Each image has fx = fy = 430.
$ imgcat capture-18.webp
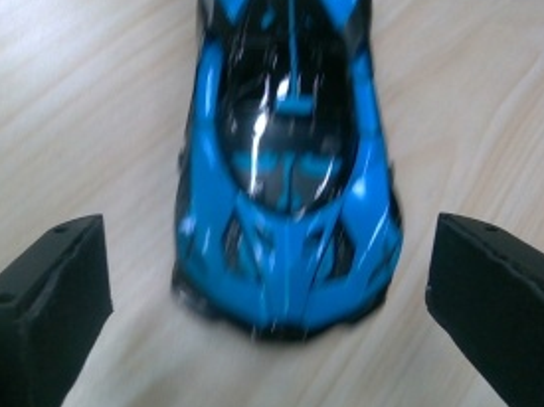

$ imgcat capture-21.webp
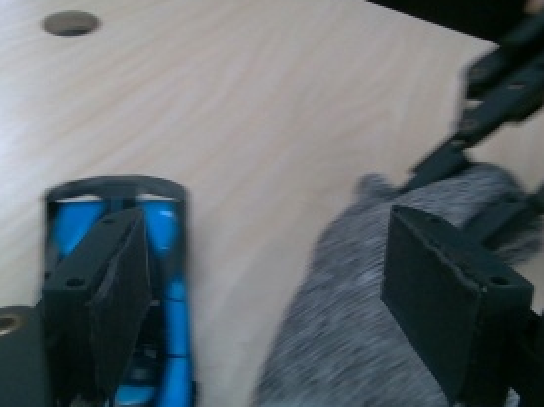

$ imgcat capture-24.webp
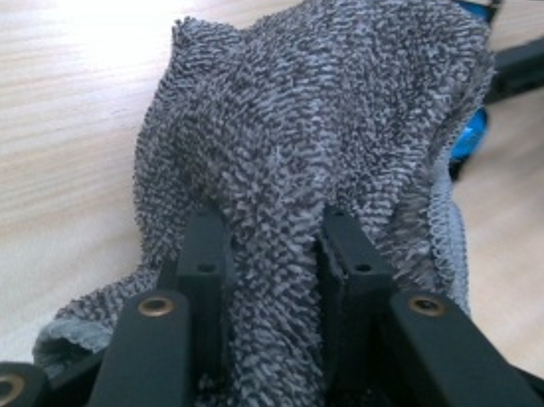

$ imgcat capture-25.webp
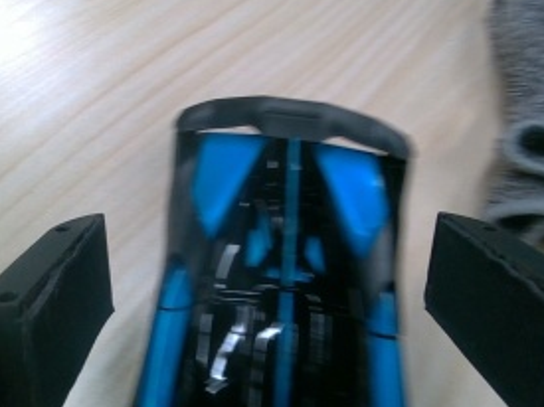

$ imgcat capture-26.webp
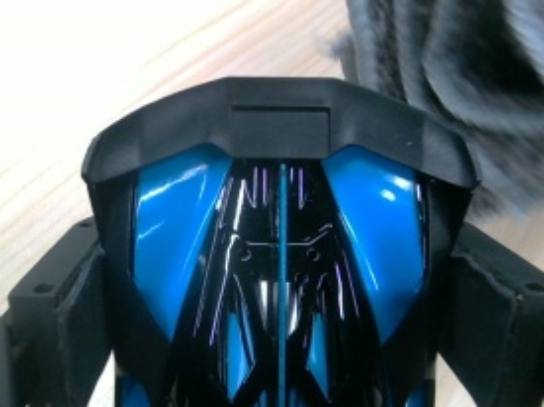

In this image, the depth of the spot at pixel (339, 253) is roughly 7.5 centimetres.
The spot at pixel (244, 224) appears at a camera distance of 7.4 centimetres.
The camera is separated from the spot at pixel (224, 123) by 7.2 centimetres.
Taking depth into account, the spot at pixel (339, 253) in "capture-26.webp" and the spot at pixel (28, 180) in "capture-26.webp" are 14.1 centimetres apart.
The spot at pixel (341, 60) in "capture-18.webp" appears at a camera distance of 14.8 centimetres.
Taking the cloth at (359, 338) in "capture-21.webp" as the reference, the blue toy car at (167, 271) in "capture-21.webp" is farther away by 3.0 centimetres.
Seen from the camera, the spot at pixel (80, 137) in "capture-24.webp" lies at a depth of 16.7 centimetres.
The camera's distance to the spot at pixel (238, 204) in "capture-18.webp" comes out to 12.5 centimetres.
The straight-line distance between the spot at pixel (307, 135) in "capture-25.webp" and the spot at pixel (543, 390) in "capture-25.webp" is 8.2 centimetres.
